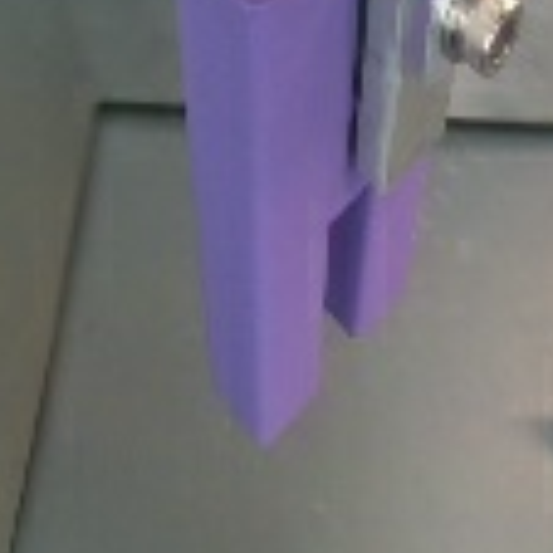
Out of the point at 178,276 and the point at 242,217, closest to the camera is the point at 242,217.
